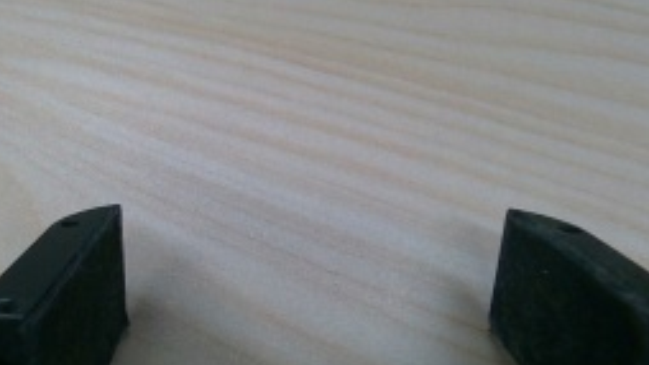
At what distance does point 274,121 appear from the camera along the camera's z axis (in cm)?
12.9

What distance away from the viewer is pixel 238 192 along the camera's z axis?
0.117 meters

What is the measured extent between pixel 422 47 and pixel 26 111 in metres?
0.098

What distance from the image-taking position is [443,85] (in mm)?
139

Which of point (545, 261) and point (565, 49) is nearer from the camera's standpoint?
point (545, 261)

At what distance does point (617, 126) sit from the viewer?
5.43 inches

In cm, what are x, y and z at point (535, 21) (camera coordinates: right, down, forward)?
(5.4, -4.2, 15.5)

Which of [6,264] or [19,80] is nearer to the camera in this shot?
[6,264]

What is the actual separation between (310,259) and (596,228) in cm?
6.0

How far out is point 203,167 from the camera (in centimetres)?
12.0

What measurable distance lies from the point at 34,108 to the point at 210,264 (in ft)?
0.192

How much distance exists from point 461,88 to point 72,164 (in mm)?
92

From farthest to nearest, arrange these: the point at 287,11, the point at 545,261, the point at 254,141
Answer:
1. the point at 287,11
2. the point at 254,141
3. the point at 545,261

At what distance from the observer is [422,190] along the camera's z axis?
0.403 ft

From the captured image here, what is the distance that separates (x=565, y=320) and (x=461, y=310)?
0.112ft

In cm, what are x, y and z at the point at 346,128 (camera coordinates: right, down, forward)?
(0.4, -1.2, 13.0)

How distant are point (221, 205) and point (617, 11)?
0.392 ft

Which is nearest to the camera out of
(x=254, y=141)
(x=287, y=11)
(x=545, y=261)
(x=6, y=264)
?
(x=545, y=261)

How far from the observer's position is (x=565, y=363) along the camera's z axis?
75 mm

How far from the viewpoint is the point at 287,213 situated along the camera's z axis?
4.56 inches

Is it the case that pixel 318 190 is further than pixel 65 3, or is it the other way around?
pixel 65 3

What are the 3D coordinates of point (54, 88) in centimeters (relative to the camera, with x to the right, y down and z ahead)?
(-6.5, -2.3, 12.7)

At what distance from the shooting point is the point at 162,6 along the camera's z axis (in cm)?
14.5
